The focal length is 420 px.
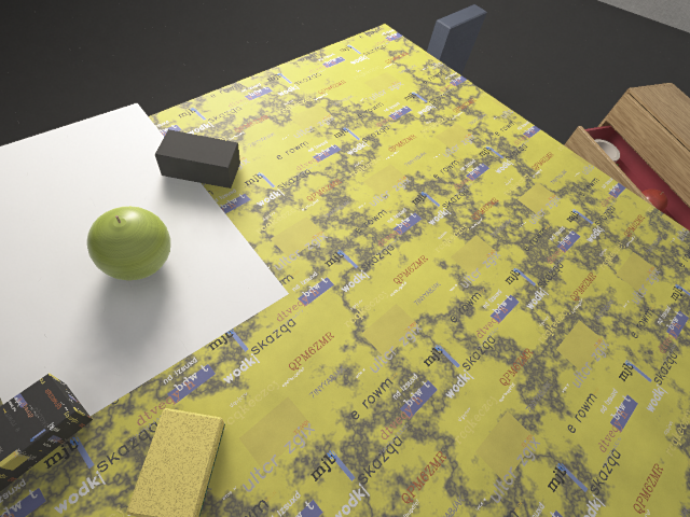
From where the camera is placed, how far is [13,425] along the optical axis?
0.351 meters

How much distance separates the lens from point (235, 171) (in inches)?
22.73

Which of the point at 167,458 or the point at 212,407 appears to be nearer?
the point at 167,458

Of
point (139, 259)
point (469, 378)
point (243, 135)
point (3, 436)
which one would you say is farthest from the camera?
point (243, 135)

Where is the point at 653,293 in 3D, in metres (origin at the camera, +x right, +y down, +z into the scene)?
(0.424, 0.048, 0.571)

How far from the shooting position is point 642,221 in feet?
2.118

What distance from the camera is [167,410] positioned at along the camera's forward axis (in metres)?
0.385

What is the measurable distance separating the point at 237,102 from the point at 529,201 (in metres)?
0.483

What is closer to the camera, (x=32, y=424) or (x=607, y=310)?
(x=32, y=424)

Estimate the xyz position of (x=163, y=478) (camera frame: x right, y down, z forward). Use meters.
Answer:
(-0.155, 0.188, 0.356)

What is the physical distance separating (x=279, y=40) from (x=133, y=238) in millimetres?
1980

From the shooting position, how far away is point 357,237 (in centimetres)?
55.4

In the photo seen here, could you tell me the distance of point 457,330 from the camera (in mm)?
500

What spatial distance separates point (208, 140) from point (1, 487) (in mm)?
422

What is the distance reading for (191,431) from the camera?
0.378 metres

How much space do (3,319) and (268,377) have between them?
28.3 cm

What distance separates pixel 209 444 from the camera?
1.229 ft
